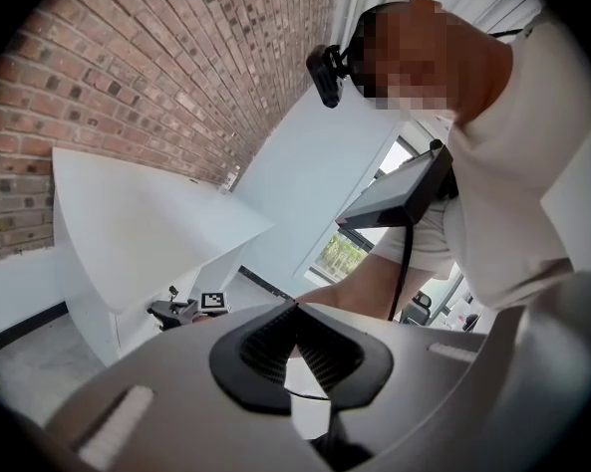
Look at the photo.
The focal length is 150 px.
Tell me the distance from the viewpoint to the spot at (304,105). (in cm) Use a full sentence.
Looking through the camera, the spot at (304,105) is about 138 cm away.

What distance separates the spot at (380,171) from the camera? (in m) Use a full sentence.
The spot at (380,171) lies at roughly 1.75 m from the camera.

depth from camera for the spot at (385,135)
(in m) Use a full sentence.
The camera sees the spot at (385,135) at a depth of 1.40 m.

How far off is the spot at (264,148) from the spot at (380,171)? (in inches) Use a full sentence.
The distance of the spot at (380,171) from the spot at (264,148) is about 59 in.

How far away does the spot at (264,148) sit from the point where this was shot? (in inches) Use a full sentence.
In camera coordinates, the spot at (264,148) has a depth of 58 in.

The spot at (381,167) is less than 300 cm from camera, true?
yes

